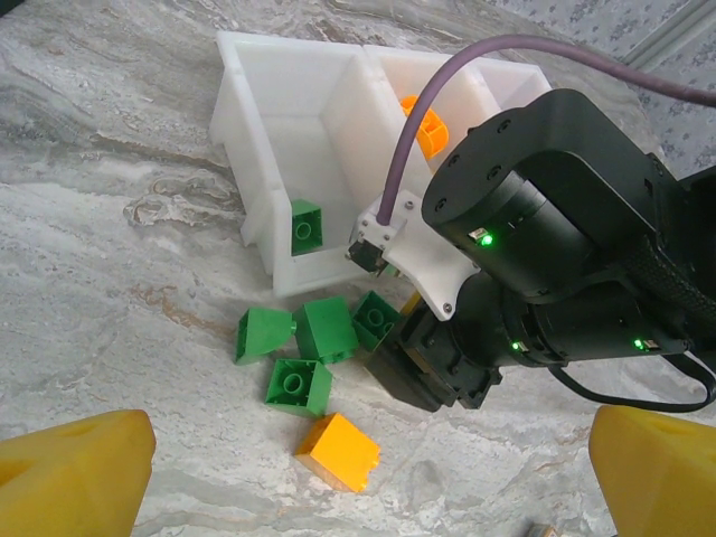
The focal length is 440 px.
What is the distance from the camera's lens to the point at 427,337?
0.813ft

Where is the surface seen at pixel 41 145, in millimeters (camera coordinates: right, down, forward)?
(-216, -83, 292)

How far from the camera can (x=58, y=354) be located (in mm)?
252

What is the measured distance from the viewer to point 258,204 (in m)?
0.292

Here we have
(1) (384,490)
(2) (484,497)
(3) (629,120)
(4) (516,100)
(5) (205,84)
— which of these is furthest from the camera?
(3) (629,120)

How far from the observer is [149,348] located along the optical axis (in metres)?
0.274

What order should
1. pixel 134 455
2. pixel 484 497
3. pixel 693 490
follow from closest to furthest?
1. pixel 693 490
2. pixel 134 455
3. pixel 484 497

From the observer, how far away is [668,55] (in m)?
0.826

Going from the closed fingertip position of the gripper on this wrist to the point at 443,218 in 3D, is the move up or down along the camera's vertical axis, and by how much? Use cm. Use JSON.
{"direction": "up", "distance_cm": 5.4}

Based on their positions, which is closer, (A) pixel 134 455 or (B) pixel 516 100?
(A) pixel 134 455

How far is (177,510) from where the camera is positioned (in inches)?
9.77

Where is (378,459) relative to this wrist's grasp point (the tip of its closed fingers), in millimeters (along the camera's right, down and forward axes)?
(9, 88, 190)

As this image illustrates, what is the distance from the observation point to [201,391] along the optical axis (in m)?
0.278

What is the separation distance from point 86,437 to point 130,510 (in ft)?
0.070

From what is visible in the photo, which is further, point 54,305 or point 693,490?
point 54,305

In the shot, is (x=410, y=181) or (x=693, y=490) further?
(x=410, y=181)

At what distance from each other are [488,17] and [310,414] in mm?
636

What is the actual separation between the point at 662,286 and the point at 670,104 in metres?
0.866

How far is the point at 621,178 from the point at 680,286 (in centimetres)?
4.5

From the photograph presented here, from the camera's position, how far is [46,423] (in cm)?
23.7

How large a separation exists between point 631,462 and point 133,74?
40.0 centimetres

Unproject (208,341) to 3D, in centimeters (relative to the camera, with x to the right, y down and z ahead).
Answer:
(-10.3, 4.8, 29.2)

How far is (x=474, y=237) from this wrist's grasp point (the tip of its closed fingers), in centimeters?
9.6

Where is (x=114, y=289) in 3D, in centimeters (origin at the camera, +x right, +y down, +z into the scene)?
(-15.9, 1.3, 27.8)

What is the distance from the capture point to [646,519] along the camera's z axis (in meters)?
0.076

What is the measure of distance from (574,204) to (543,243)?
18 millimetres

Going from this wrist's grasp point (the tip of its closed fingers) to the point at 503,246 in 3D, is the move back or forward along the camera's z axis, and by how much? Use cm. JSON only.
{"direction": "forward", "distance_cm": 7.2}
